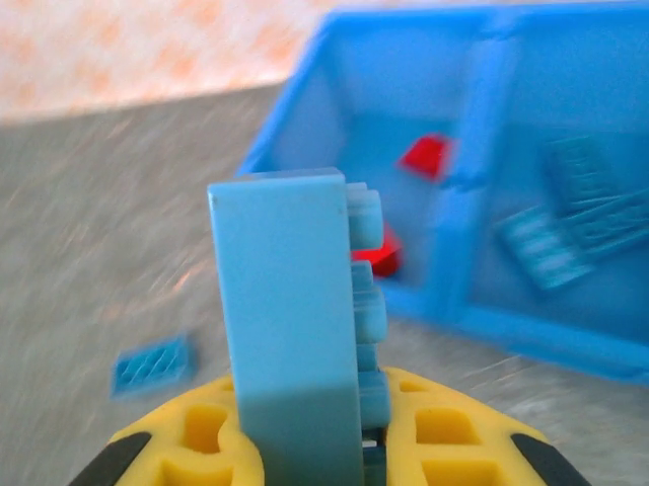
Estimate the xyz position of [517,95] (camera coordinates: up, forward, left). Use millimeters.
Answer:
(128, 348, -167)

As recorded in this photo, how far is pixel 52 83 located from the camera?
0.579 meters

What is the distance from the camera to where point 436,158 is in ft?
1.168

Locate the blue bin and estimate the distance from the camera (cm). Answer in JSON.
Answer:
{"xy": [527, 324], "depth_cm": 23.5}

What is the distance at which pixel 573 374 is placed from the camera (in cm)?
26.5

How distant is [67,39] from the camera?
1.684 ft

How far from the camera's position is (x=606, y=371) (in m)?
0.235

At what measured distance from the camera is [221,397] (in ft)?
0.242

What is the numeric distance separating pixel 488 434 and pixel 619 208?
1.007ft

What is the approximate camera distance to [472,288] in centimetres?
30.7

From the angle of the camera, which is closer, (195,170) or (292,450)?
(292,450)

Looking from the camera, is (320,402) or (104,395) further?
(104,395)

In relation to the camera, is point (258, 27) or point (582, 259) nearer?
point (582, 259)

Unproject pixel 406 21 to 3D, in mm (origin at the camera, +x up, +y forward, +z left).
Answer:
(181, 327, -64)

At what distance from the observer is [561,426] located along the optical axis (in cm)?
25.2

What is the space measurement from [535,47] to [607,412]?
0.877 ft

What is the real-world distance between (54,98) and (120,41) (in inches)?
7.31

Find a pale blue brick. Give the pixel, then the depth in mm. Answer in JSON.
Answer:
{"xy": [289, 304], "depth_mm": 59}

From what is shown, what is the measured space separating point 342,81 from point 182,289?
25.4 centimetres
